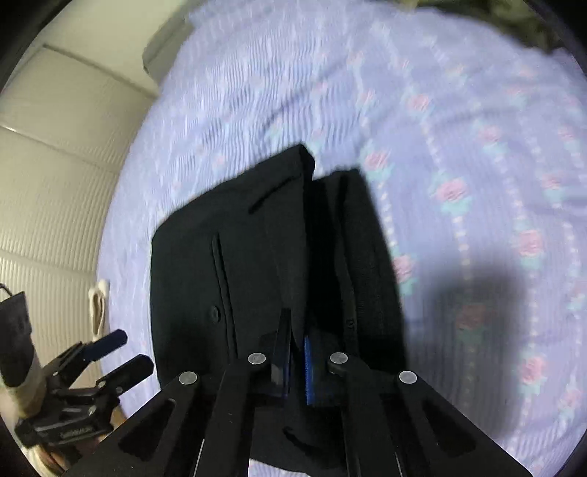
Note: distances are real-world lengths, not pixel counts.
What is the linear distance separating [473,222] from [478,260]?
0.082 ft

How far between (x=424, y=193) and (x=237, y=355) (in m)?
0.18

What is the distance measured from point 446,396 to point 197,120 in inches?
20.33

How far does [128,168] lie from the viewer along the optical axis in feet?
2.27

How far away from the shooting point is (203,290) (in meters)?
0.20

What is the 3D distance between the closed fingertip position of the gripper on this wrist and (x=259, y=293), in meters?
0.05

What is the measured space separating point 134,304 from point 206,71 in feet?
2.01

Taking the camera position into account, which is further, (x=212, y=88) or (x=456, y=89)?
(x=212, y=88)

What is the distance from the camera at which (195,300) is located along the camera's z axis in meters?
0.20

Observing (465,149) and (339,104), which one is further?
(339,104)

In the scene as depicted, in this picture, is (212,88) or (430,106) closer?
(430,106)

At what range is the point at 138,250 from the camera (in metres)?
0.37

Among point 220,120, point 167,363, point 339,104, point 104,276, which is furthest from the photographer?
point 104,276

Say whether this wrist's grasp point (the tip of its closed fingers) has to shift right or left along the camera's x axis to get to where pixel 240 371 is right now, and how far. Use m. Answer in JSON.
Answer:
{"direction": "left", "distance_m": 0.020}

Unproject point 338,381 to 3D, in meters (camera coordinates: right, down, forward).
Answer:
(0.014, 0.044, 0.068)

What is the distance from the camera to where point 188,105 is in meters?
0.41

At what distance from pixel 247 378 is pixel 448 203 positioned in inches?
5.86

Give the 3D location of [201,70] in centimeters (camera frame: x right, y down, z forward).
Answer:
(-30.1, -57.7, 49.2)

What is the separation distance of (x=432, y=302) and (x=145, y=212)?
49.8 cm

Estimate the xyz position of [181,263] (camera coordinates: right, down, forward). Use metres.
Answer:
(-0.125, 0.012, 0.223)

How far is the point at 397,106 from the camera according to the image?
0.499 feet

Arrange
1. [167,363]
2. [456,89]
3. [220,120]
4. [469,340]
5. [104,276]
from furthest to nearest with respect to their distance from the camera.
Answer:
[104,276]
[220,120]
[167,363]
[456,89]
[469,340]

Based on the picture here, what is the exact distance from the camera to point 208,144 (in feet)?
0.99

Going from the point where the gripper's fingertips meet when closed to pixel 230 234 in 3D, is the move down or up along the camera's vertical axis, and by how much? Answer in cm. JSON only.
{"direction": "up", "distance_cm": 5.2}

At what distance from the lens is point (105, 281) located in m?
0.54

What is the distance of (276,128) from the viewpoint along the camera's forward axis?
0.737 ft

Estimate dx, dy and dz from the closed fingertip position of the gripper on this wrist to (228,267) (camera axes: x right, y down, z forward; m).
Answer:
(-0.058, -0.024, 0.054)
